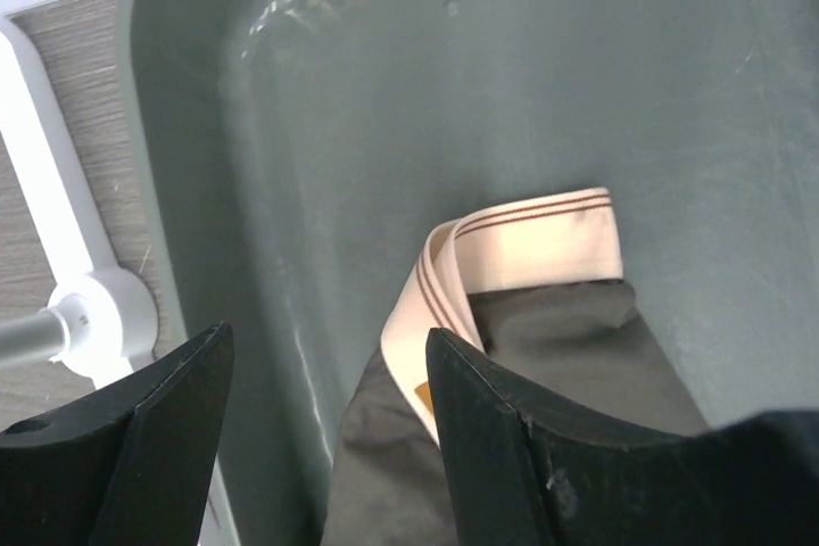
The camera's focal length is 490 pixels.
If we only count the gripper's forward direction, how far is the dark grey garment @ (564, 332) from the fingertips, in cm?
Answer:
It's 2.4 centimetres.
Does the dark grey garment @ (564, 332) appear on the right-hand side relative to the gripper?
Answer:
Yep.
